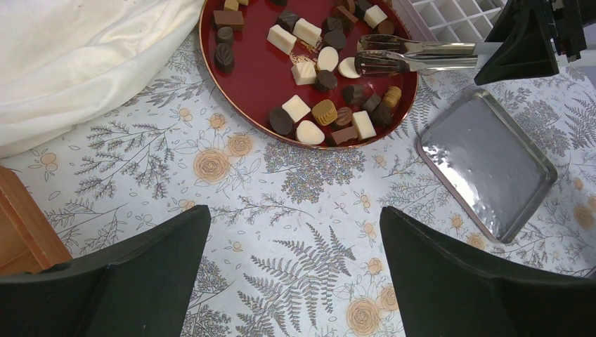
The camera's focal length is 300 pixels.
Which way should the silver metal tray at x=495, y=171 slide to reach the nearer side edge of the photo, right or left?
Right
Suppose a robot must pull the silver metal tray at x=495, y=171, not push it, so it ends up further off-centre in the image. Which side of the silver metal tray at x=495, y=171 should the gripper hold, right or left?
Right
